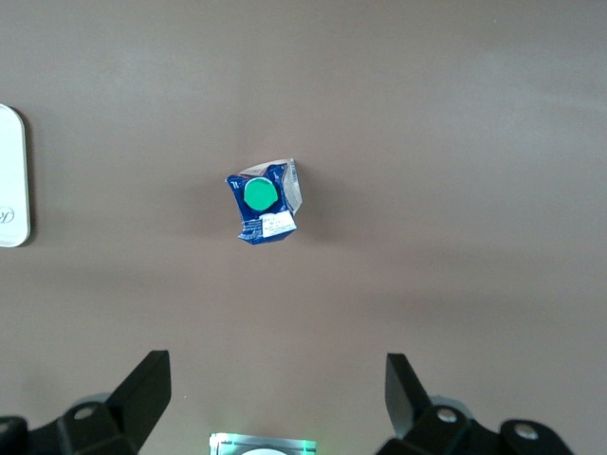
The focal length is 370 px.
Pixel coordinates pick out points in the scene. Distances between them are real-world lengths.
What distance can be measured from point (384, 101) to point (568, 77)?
0.27m

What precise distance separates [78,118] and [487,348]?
76.0 centimetres

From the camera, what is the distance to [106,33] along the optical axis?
524 millimetres

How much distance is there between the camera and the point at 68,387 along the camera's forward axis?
64.8cm

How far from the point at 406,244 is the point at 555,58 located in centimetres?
34.4

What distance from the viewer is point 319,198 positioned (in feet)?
1.88

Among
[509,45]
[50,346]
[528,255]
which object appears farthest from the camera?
[50,346]

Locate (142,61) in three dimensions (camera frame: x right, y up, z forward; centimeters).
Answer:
(-23.8, 24.5, 53.2)

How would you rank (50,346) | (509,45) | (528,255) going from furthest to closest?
(50,346)
(528,255)
(509,45)

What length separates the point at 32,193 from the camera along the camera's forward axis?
574 mm

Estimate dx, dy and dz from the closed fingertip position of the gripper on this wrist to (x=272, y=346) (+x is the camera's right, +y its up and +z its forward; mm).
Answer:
(-46, -142, 465)

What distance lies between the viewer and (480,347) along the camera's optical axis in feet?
2.06

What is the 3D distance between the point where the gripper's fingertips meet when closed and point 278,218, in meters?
0.23

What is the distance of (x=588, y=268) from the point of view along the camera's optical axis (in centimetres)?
59.6

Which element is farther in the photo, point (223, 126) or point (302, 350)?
point (302, 350)

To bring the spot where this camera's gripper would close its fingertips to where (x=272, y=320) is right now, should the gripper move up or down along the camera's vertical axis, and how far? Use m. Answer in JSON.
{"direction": "down", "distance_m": 0.095}

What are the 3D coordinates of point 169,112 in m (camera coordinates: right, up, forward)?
(-0.205, 0.175, 0.547)

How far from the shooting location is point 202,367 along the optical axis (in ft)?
2.09

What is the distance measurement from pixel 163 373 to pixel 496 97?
579 mm

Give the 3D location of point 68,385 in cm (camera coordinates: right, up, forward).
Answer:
(-42.2, -27.9, 64.7)

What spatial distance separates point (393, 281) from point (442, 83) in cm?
31.2

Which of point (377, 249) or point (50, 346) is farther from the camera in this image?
point (50, 346)

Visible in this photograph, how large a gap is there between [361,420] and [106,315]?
1.589 feet

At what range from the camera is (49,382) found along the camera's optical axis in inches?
25.41

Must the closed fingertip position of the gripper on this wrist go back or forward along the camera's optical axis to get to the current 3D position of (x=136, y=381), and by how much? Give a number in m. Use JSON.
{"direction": "back", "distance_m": 0.040}

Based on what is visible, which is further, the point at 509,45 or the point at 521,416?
the point at 521,416

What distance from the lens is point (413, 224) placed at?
22.91 inches
